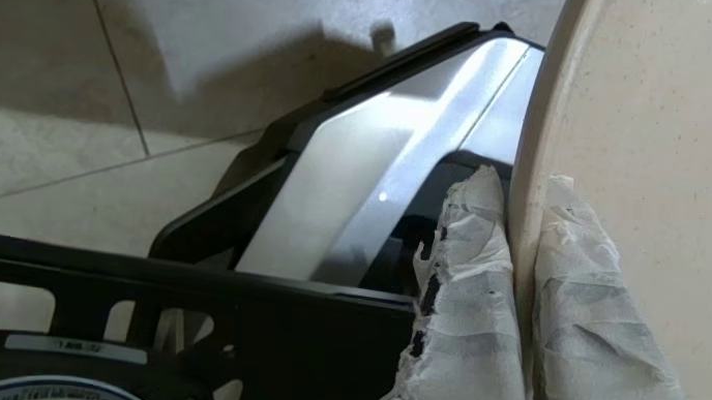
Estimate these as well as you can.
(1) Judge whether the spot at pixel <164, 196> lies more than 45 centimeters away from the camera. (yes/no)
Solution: yes
